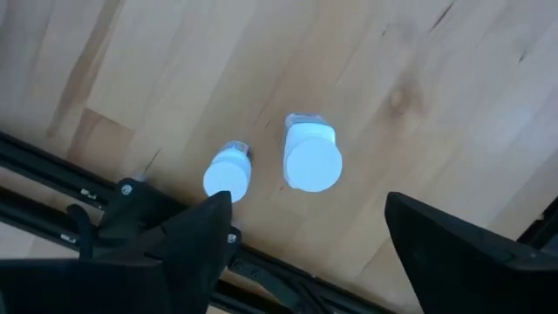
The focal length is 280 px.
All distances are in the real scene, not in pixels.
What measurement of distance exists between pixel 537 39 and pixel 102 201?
0.427 m

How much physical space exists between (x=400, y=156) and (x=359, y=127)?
0.054m

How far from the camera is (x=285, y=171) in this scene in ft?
0.659

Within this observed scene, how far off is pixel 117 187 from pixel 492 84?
1.190 ft

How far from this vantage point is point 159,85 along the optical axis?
9.82 inches

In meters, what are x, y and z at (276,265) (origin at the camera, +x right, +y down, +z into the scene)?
(-0.004, 0.113, 0.300)

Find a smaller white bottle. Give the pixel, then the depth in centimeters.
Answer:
[227,174], 20.7 centimeters

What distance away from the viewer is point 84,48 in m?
0.237

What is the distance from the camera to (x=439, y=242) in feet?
0.246

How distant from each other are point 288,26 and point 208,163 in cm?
14.4

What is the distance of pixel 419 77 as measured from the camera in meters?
0.261

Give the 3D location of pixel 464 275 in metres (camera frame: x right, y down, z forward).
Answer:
(0.044, 0.028, 0.067)

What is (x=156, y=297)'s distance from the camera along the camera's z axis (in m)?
0.060

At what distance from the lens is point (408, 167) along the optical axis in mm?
288

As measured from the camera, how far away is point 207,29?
0.782 feet

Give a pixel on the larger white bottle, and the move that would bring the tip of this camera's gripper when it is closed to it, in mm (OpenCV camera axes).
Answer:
[311, 161], offset (11, -18, 84)

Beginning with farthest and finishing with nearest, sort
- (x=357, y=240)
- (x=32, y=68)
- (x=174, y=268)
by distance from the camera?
(x=357, y=240) → (x=32, y=68) → (x=174, y=268)

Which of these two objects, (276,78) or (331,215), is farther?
(331,215)

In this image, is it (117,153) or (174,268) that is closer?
(174,268)
